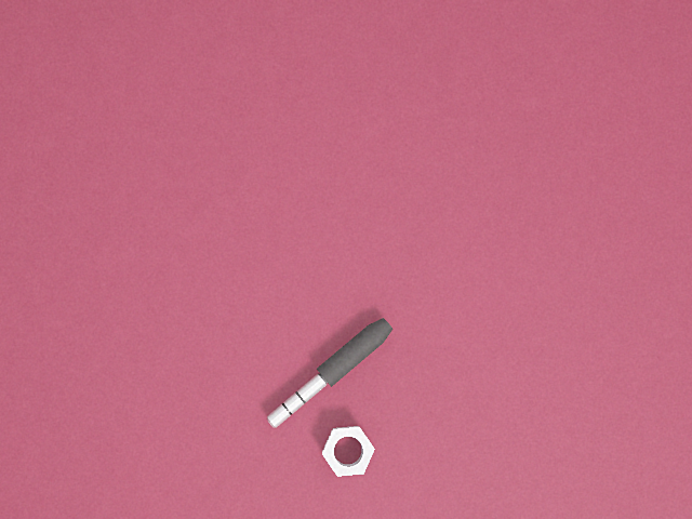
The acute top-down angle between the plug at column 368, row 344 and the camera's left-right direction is 40°.
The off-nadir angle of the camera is 11°.
